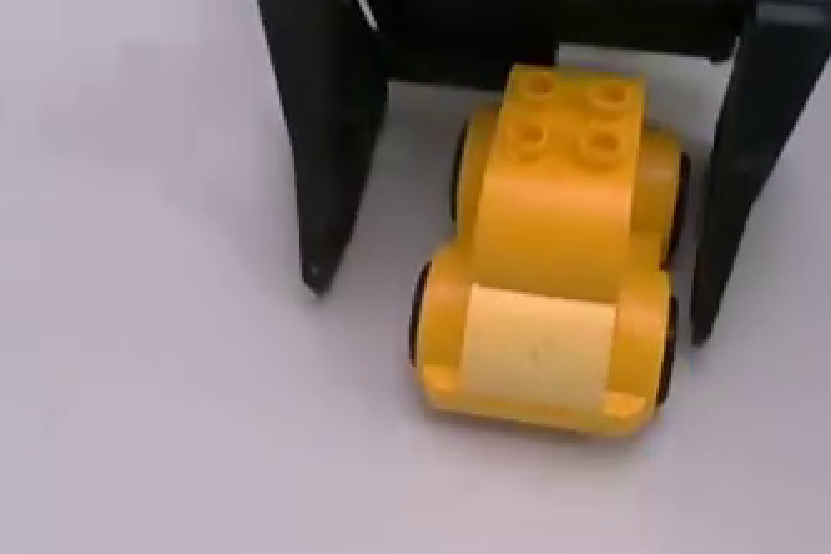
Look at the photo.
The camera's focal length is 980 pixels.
Actual length of the assembled taxi at pixel x=555, y=245, please. (in cm) Answer in JSON.
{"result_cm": 8.3}
Give your best guess for how wide the assembled taxi at pixel x=555, y=245 is. (in cm) Answer in JSON.
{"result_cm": 5.1}
camera to the assembled taxi at pixel x=555, y=245 distance pls
(in cm) Answer in JSON.
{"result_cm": 20.6}
